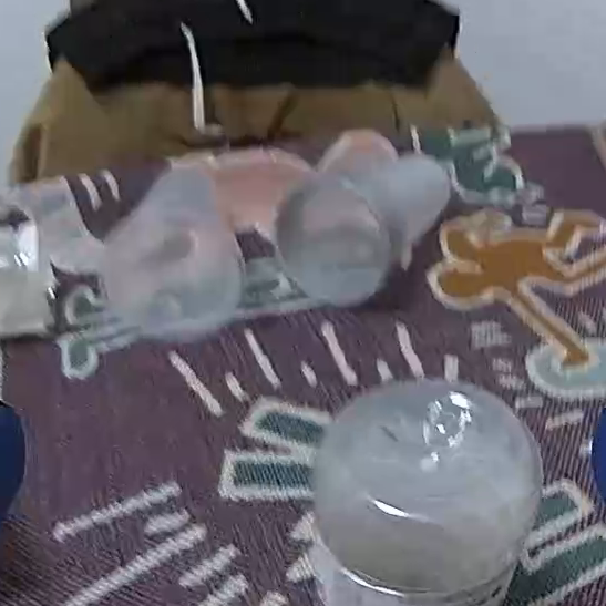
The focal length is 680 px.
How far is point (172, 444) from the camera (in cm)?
33.3
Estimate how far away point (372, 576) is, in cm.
15.4
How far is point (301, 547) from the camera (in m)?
0.28
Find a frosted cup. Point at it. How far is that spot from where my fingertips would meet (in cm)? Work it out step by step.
Where the fingertips would meet: at (302, 379), depth ≈ 13.1 cm
Frosted cup: at (356, 219), depth ≈ 42.5 cm
Ahead = object depth − fingertip depth = 42.5 − 13.1 = 29.4 cm
Right of the fingertips ≈ 3.3 cm
Down from the fingertips ≈ -2.3 cm
Distance = √(ahead² + right² + down²) = √(29.4² + 3.3² + (-2.3)²) = 29.7 cm
